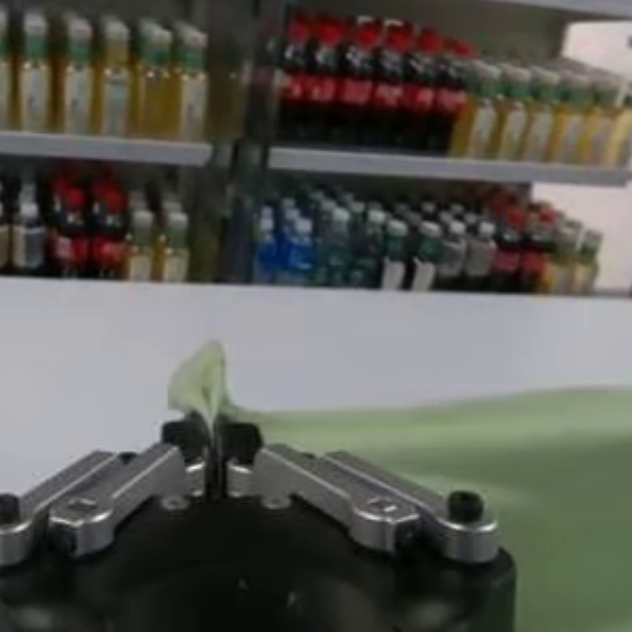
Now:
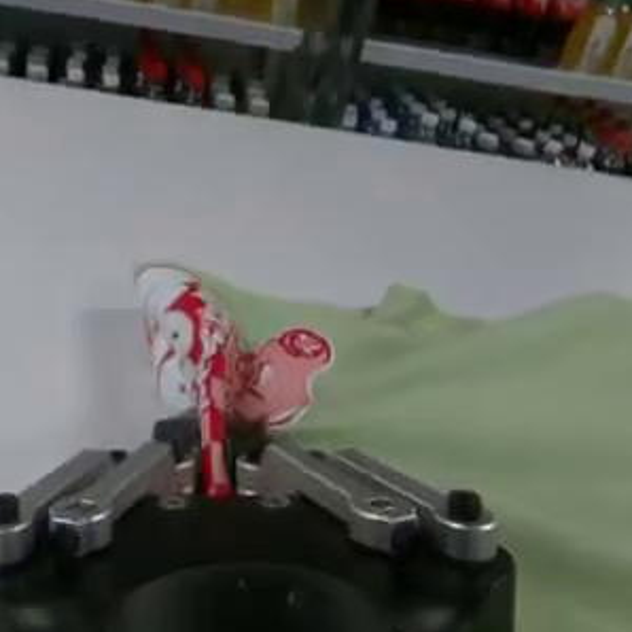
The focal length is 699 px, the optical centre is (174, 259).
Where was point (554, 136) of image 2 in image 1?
[456, 217]
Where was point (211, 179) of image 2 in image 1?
[150, 369]
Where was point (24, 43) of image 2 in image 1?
out of view
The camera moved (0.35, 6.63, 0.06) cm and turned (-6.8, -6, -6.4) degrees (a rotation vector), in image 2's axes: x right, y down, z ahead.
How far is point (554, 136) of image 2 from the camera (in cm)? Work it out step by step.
In image 1: (456, 217)
Lens distortion: small
Without the rotation = (456, 217) rotated by (6.8, 6, 6.4) degrees = (557, 167)
Disparity in y = 167 - 136 = 31 px
Pixels from centre = 167 - 259 = -92 px
Depth = (focal length * move down - pixels from centre * move ahead) / disparity = (699 * 6.63 - (-92) * 0.06) / 31 = (4634.37 - (-5.52)) / 31 = 4639.89 / 31 = 149.7 cm
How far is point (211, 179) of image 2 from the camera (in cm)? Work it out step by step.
In image 1: (150, 369)
Lens distortion: small
Without the rotation = (150, 369) rotated by (6.8, 6, 6.4) degrees = (216, 286)
Disparity in y = 286 - 179 = 107 px
Pixels from centre = 286 - 259 = 27 px
Depth = (focal length * move down - pixels from centre * move ahead) / disparity = (699 * 6.63 - 27 * 0.06) / 107 = (4634.37 - 1.62) / 107 = 4632.75 / 107 = 43.3 cm
